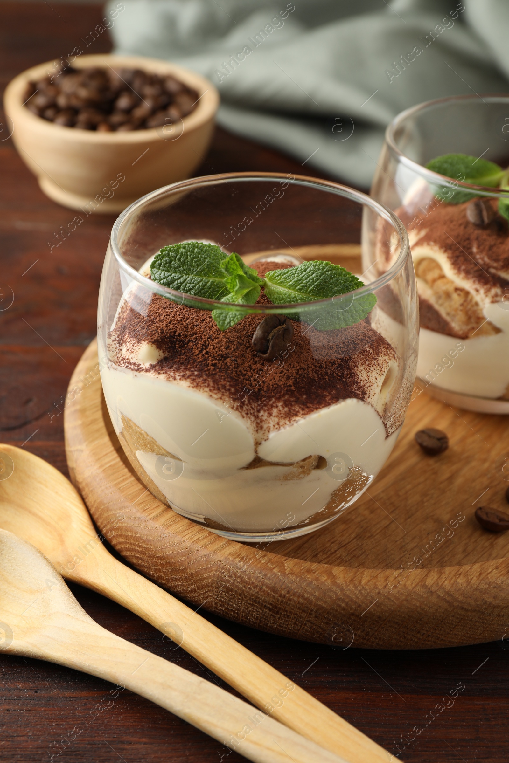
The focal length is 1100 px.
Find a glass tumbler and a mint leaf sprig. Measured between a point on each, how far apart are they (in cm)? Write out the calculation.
Glass tumbler: pixel (241, 396), depth ≈ 24.9 cm
Mint leaf sprig: pixel (248, 285), depth ≈ 26.5 cm
Gap across the image ≈ 2.6 cm
Depth gap = 26.5 − 24.9 = 1.6 cm
Distance = √(gap across the image² + depth gap²) = √(2.6² + 1.6²) = 3.1 cm
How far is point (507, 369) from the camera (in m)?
0.323
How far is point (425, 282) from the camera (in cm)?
32.4
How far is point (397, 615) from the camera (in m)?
0.263
